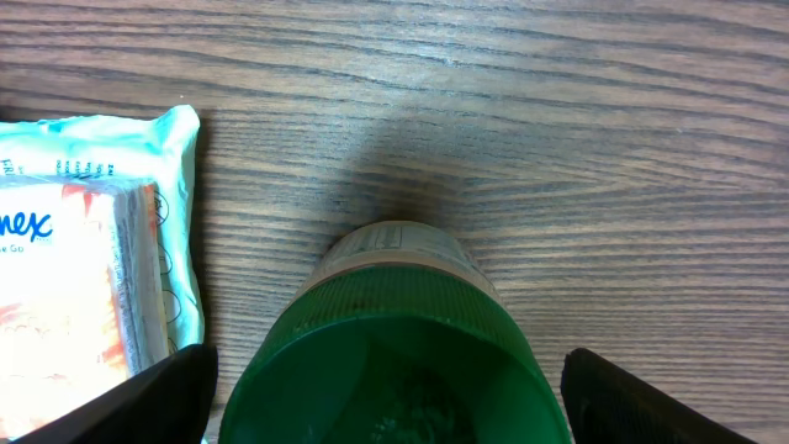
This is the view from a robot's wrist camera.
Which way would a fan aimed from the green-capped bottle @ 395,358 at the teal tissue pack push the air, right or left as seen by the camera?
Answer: Left.
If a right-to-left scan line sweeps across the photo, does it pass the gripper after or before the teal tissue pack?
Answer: Before.
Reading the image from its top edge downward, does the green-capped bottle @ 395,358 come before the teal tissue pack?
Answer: No.
